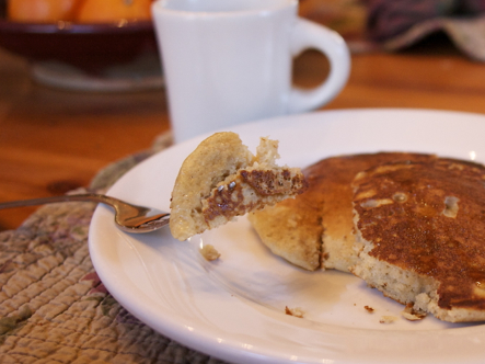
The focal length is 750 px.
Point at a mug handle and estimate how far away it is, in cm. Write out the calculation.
Location: (333, 55)
Opposite edges: (316, 107), (321, 25)
Size in the image = sqrt((321 - 316)^2 + (107 - 25)^2) = 82 px
Real size ≈ 5.2 cm
Depth = focal length * real size / size in the image = 750 * 5.2 / 82 = 47.6 cm
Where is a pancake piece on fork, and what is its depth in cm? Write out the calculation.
Location: (228, 183)
Opposite edges: (171, 206), (299, 169)
Size in the image = sqrt((299 - 171)^2 + (206 - 169)^2) = 133 px
Real size ≈ 5.8 cm
Depth = focal length * real size / size in the image = 750 * 5.8 / 133 = 32.7 cm
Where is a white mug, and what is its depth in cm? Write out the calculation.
Location: (238, 56)
Opposite edges: (161, 56), (349, 58)
Size in the image = sqrt((349 - 161)^2 + (58 - 56)^2) = 188 px
Real size ≈ 11.4 cm
Depth = focal length * real size / size in the image = 750 * 11.4 / 188 = 45.5 cm
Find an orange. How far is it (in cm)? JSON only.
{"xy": [46, 0], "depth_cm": 53.3}
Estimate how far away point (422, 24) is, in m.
0.680
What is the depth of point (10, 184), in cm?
43.2
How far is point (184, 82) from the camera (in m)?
0.448
